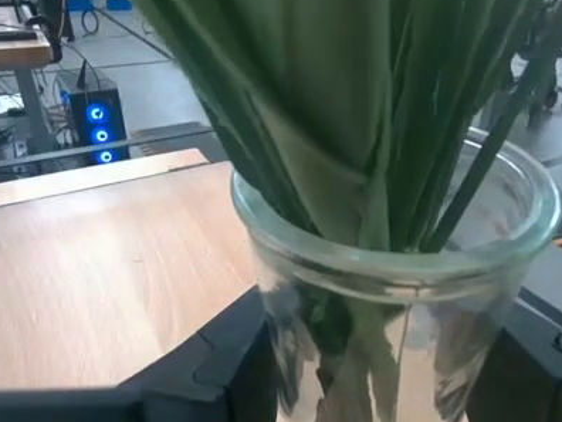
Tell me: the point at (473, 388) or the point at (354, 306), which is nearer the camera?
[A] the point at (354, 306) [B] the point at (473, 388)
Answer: A
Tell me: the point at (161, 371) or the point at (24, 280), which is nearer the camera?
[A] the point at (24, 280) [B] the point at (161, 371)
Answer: B
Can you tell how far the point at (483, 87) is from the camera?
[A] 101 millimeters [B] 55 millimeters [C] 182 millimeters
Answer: B
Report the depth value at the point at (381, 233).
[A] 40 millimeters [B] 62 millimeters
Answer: B
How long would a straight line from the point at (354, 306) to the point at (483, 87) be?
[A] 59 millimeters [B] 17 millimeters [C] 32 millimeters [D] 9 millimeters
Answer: C
